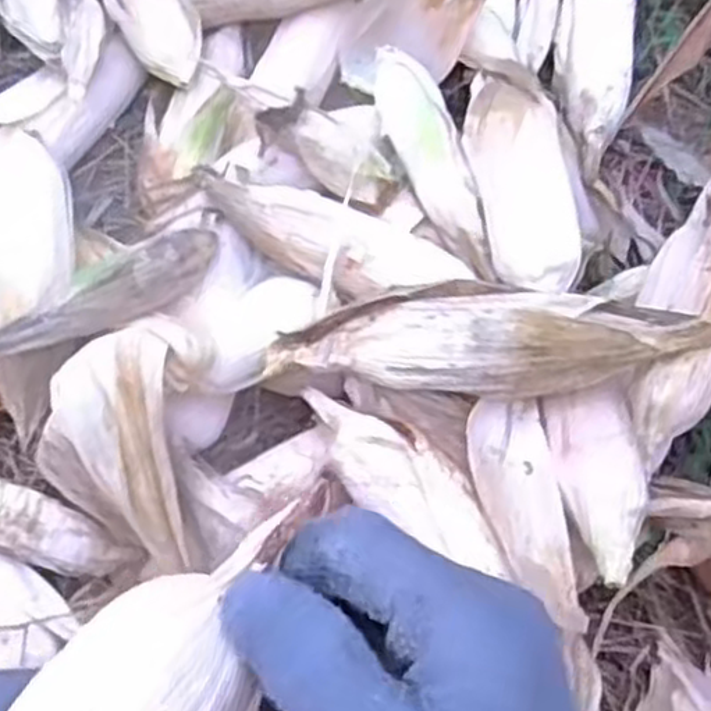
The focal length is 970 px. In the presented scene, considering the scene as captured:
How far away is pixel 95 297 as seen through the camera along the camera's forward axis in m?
0.73

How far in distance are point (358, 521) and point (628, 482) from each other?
49.7cm

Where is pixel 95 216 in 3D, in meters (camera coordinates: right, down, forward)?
(-0.235, -0.125, 0.864)

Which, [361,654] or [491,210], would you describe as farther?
[491,210]

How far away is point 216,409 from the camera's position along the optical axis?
776 mm

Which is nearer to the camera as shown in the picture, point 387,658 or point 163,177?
point 387,658

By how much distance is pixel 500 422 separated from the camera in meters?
0.76

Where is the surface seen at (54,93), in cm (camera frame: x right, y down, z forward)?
(-27.1, -23.6, 86.0)

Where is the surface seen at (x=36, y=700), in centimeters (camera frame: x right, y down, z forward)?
(-8.7, 9.5, 26.8)

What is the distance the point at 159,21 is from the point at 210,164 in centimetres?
14.4

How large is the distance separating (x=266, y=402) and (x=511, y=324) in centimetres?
22.5

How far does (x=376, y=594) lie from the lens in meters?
0.25

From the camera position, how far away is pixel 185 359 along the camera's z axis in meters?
0.70

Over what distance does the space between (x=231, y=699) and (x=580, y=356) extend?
0.51 metres

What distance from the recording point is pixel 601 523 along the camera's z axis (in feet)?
2.28

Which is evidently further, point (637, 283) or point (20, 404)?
point (637, 283)

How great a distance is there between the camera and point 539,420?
29.86 inches

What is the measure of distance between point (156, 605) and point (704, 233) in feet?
2.04

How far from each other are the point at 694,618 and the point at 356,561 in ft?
2.15

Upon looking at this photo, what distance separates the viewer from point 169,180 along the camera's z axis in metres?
0.83

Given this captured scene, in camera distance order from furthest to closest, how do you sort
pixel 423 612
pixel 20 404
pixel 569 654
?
pixel 20 404, pixel 569 654, pixel 423 612

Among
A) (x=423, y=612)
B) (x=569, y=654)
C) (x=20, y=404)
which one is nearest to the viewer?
(x=423, y=612)

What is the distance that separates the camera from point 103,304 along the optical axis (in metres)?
0.73
